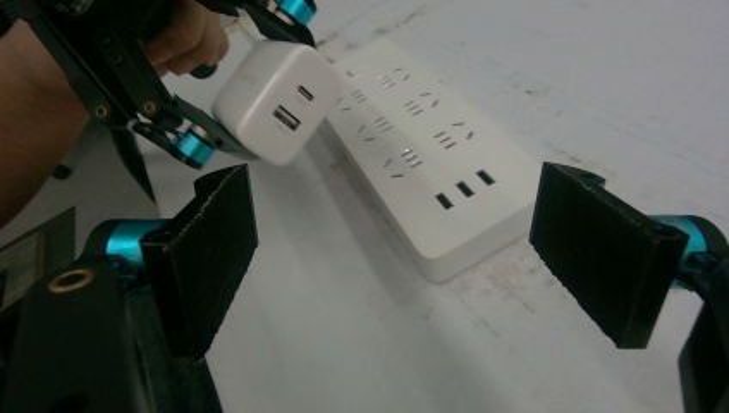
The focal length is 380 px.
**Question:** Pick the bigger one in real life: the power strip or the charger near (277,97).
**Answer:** The power strip.

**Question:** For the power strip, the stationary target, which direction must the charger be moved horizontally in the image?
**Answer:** Right.

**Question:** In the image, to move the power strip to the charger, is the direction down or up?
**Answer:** Up.

